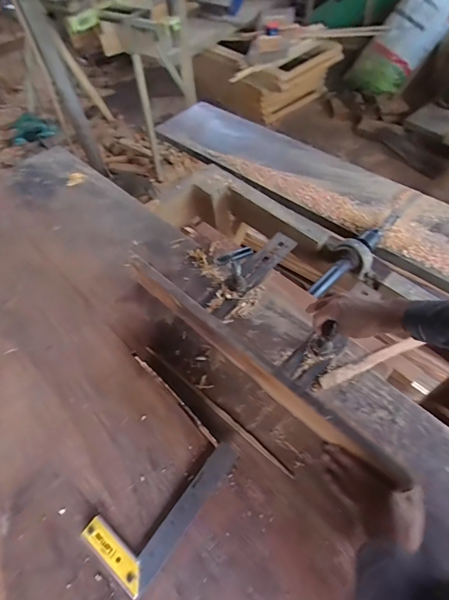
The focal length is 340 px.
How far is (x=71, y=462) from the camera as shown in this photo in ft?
2.078

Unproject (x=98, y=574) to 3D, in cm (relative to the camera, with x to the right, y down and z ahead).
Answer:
(-19.7, 43.0, 53.6)

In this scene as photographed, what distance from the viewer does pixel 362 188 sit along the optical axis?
1.122 m

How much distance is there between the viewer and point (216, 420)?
0.653 meters

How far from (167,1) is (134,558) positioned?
2.407 metres

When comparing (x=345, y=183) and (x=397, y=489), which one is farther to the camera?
(x=345, y=183)

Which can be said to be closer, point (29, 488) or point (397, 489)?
point (397, 489)

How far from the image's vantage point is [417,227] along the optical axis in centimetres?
100.7

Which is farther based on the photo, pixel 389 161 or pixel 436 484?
pixel 389 161

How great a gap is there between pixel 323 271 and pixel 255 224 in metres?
0.289

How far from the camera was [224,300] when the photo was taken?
2.614ft

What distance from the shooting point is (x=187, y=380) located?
2.295 feet

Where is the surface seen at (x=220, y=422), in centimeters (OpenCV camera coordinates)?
(-0.7, 23.3, 65.1)

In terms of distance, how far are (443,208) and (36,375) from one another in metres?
1.211

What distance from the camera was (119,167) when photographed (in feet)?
8.318

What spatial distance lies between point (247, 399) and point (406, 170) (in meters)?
2.251

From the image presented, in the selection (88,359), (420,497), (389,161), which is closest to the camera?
(420,497)

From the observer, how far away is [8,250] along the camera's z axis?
966 millimetres

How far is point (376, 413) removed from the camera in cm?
63.9

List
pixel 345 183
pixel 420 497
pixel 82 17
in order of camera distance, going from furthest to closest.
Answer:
pixel 82 17 > pixel 345 183 > pixel 420 497

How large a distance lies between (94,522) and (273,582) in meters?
0.299

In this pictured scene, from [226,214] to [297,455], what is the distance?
86.6 cm

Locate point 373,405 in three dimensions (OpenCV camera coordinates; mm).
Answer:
(282, 199, 646)
